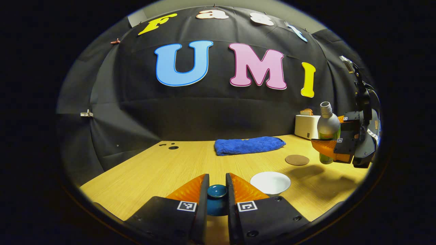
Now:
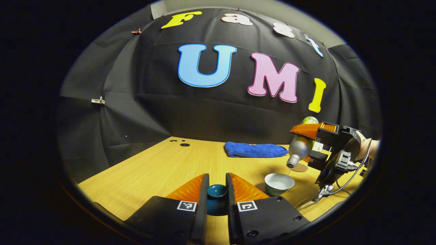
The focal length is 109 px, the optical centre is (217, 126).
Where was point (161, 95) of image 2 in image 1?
[144, 100]
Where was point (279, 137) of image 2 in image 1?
[274, 128]
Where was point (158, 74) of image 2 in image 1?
[138, 80]
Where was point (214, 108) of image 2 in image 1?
[198, 105]
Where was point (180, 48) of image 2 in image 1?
[156, 51]
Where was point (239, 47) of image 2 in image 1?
[216, 40]
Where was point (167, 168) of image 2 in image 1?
[151, 173]
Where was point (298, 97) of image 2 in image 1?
[288, 83]
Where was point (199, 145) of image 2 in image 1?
[188, 146]
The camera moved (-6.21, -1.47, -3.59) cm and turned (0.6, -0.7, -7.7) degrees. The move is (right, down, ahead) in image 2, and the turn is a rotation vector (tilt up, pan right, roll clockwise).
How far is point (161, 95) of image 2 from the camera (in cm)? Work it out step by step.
Same point in image 1: (144, 100)
Lens distortion: too large to triangulate
Depth ≈ 55.4 cm
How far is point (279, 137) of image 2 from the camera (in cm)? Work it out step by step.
Same point in image 1: (274, 128)
Lens distortion: too large to triangulate
Depth ≈ 68.5 cm
